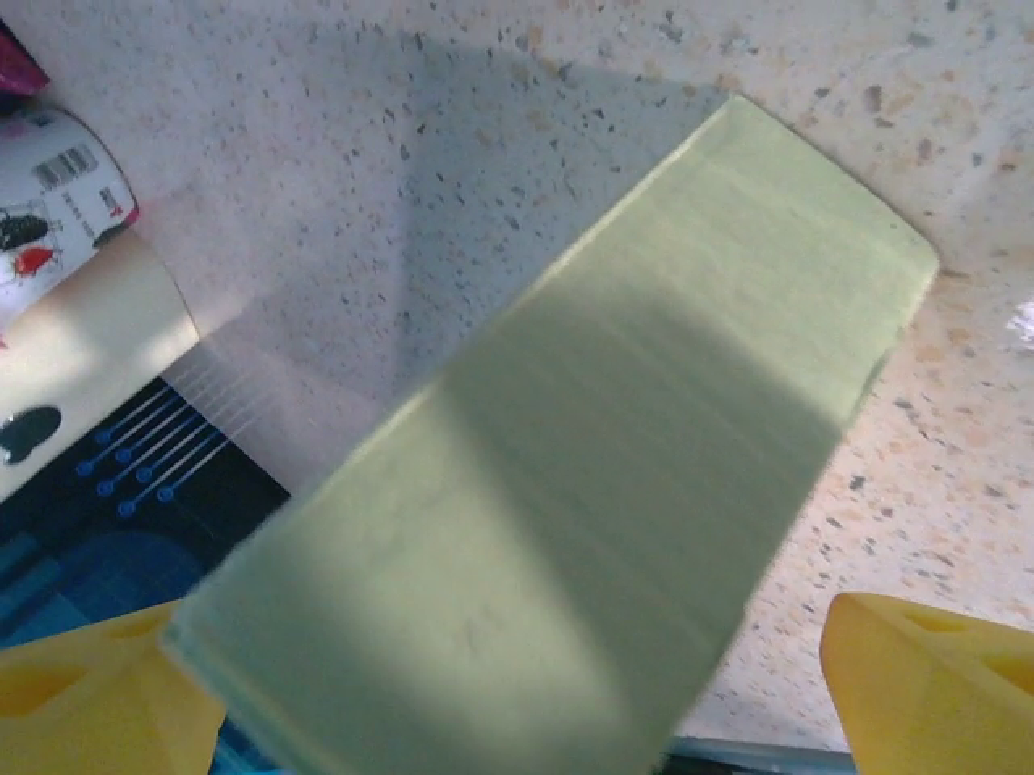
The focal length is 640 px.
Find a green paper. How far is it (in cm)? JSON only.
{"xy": [508, 593], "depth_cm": 6.2}
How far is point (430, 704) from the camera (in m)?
0.057
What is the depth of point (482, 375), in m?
0.068
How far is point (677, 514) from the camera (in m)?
0.068
